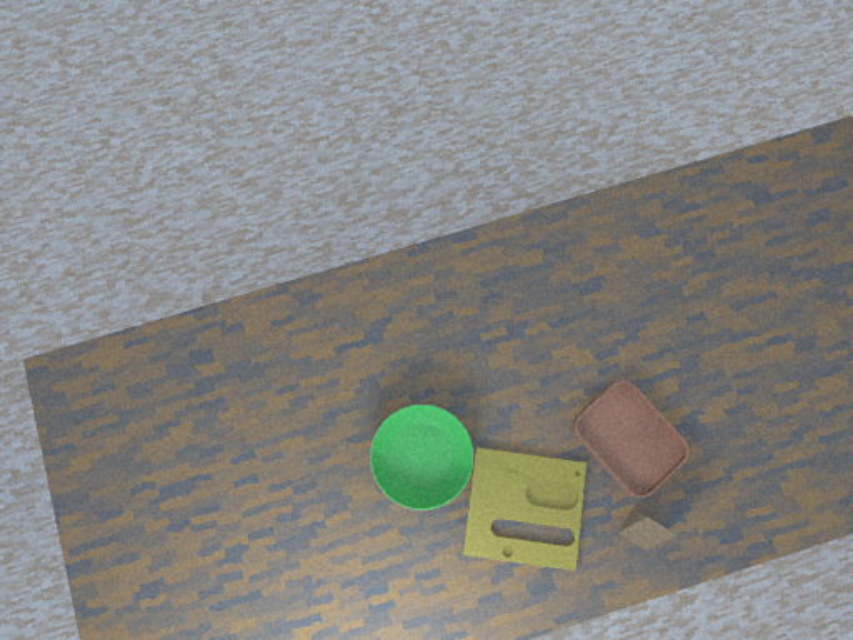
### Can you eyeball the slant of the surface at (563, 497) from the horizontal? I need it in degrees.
1 deg

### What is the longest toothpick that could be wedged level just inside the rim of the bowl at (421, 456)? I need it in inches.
6 inches

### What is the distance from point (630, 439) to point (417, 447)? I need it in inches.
13 inches

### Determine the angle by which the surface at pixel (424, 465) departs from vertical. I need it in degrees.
90 deg

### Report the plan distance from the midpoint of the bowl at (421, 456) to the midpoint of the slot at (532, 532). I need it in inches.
8 inches

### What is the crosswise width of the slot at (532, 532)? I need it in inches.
1 inch

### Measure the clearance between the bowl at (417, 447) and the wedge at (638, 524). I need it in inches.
10 inches

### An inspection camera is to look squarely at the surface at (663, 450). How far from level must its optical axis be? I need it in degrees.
90 deg

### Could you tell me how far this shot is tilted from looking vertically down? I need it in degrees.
9 deg

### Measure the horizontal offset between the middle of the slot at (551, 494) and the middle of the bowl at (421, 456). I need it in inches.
8 inches

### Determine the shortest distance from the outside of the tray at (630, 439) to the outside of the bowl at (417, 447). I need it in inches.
7 inches

